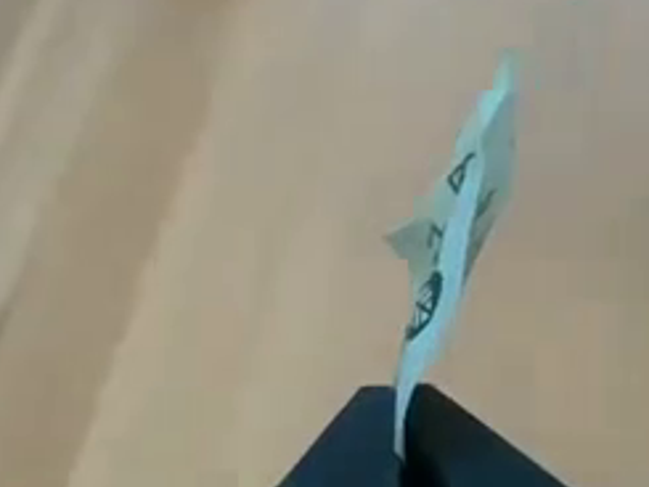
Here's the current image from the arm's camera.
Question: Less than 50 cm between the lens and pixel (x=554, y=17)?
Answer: yes

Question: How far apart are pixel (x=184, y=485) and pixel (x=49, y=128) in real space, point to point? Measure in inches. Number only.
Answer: 6.2

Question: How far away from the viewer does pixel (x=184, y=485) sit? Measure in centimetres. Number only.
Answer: 27.6

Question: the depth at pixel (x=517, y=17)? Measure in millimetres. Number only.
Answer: 333

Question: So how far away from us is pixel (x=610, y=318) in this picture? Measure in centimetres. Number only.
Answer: 27.9

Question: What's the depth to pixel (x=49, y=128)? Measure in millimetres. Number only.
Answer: 345

